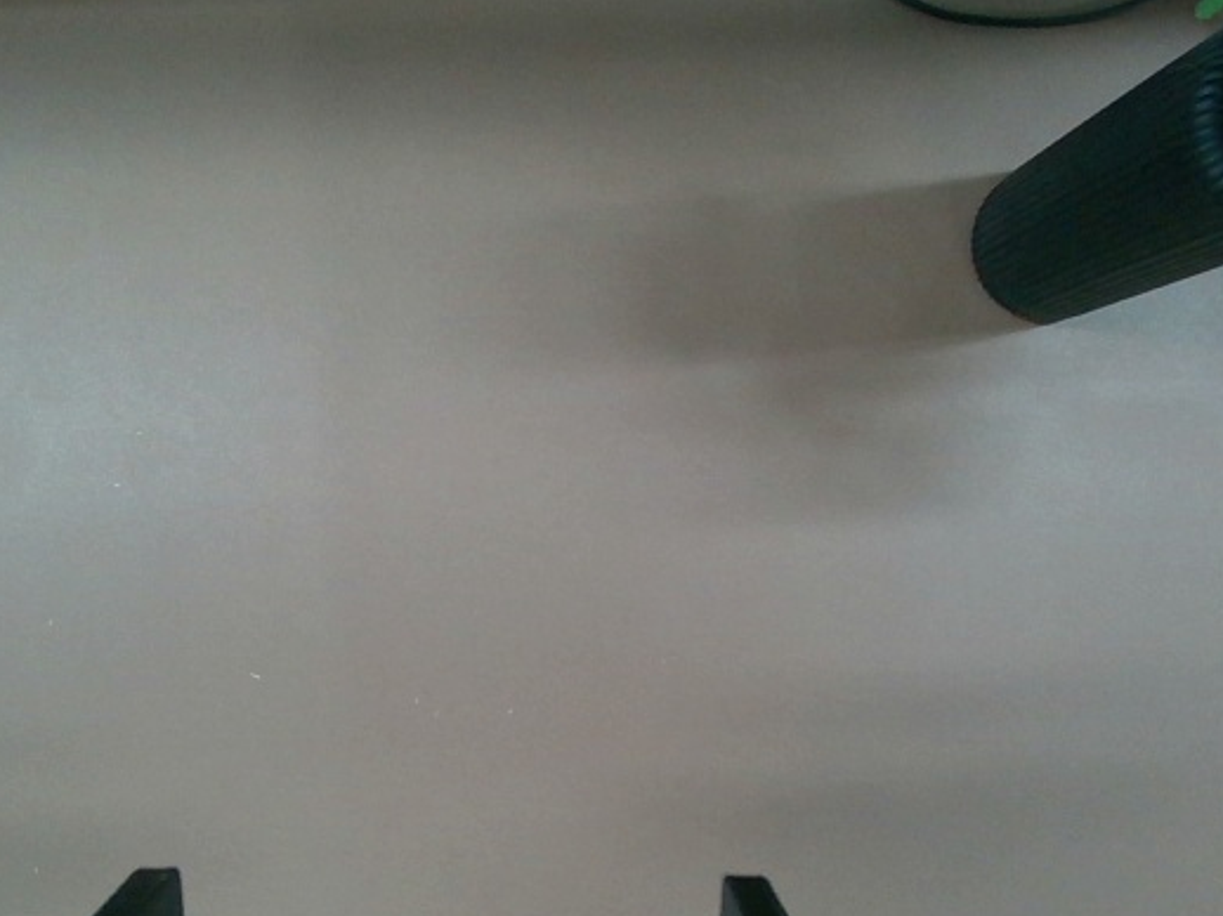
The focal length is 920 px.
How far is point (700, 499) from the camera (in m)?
0.56
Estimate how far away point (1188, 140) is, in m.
0.38
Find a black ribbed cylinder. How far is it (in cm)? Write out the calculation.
Position in the image: (1153, 194)
Edges: (1091, 120), (1194, 273)
Apparent size = √((1194 − 1091)² + (273 − 120)²) = 184 px
Actual size ≈ 8.9 cm
Depth = focal length × actual size / apparent size = 920 × 8.9 / 184 = 44.5 cm
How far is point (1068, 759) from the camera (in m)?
0.58
